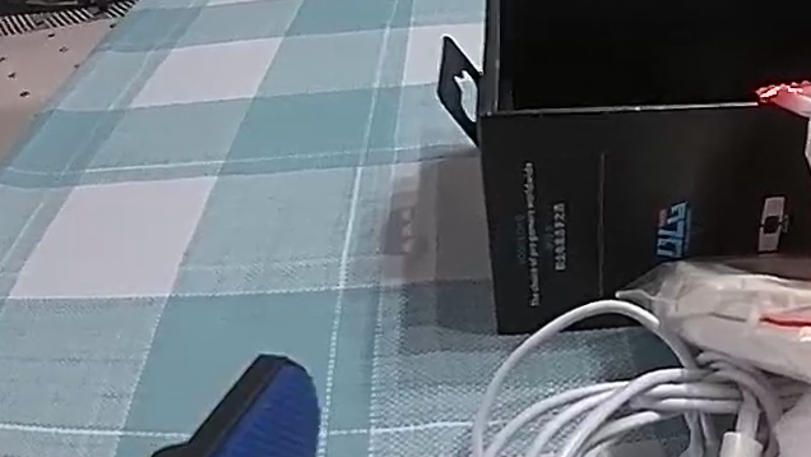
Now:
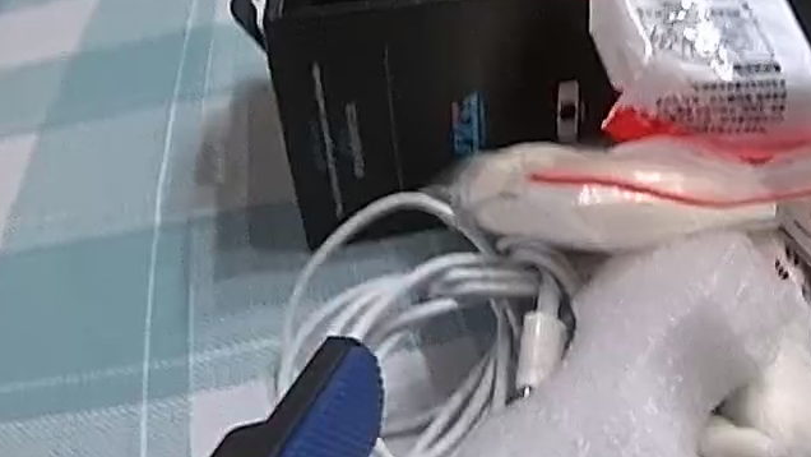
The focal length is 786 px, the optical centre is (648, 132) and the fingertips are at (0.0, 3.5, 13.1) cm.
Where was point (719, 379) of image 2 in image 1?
out of view
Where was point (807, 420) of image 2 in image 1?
out of view
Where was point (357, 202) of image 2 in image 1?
[558, 298]
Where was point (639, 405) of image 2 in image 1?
out of view
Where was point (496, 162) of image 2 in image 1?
[708, 280]
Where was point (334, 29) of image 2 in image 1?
[550, 129]
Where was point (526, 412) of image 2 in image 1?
out of view
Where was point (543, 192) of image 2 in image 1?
[768, 330]
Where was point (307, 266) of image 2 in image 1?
[504, 357]
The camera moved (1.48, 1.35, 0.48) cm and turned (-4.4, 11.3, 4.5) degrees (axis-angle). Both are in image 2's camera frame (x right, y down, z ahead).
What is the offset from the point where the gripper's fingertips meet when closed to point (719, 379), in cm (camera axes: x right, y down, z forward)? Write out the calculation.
In image 1: out of view, so can't triangulate
Depth ≈ 13.6 cm
Right of the camera = (x − centre x) × depth ÷ focal length = (719 − 648) × 13.6 ÷ 786 = 1.2 cm
Down from the camera = (y − centre y) × depth ÷ focal length = (379 − 132) × 13.6 ÷ 786 = 4.3 cm
From the fingertips = (right, down, depth) − fingertips = (1.2, 4.3, 13.6) − (0.0, 3.5, 13.1) = (1.2, 0.8, 0.5) cm
Would the fingertips close on that exact spot? maybe
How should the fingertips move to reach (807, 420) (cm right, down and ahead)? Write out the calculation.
In image 1: out of view, so can't triangulate
Depth ≈ 14.0 cm
Right of the camera ≈ 3.0 cm
Down from the camera ≈ 5.5 cm
From the fingertips = (right, down, depth) − fingertips = (3.0, 5.5, 14.0) − (0.0, 3.5, 13.1) = (3.0, 2.0, 0.9) cm
Would the fingertips close on that exact spot? no
